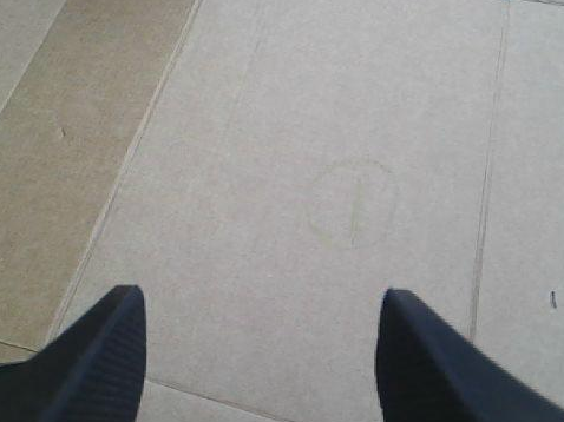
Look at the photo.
**Question:** What distance is the spot at pixel x=35, y=183 from the camera at in m?
**Answer:** Maybe 0.314 m.

**Question:** Let me know the depth of the spot at pixel x=283, y=258. [m]
**Answer:** The spot at pixel x=283, y=258 sits about 0.292 m away.

**Question:** Camera-to-spot at pixel x=386, y=413 range in m?
**Answer:** The depth is 0.118 m.

**Question:** Does the spot at pixel x=366, y=327 fall at a range of less than 0.2 m from the camera? Answer yes or no.
**Answer:** No.

**Question:** Looking at this photo, what's the depth of the spot at pixel x=185, y=413 in m?
**Answer:** 0.261 m from the camera.

**Question:** Please tell me the depth of the spot at pixel x=550, y=325 as seen from the camera. [m]
**Answer:** Roughly 0.276 m from the viewpoint.

**Question:** What's the 3D distance the spot at pixel x=550, y=325 to the spot at pixel x=283, y=258 in m?
**Answer:** About 0.125 m.

**Question:** What's the camera's distance to the spot at pixel x=420, y=363 in m?
**Answer:** Around 0.098 m.

